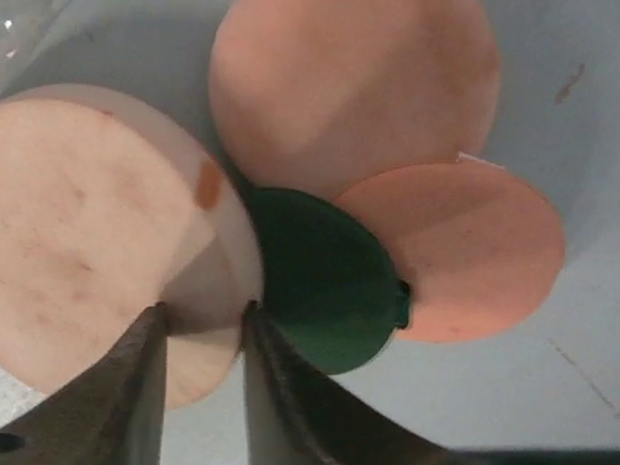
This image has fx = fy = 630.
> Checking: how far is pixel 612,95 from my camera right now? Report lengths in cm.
14.1
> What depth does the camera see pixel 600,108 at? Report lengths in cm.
14.2
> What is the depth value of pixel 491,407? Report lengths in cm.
17.6
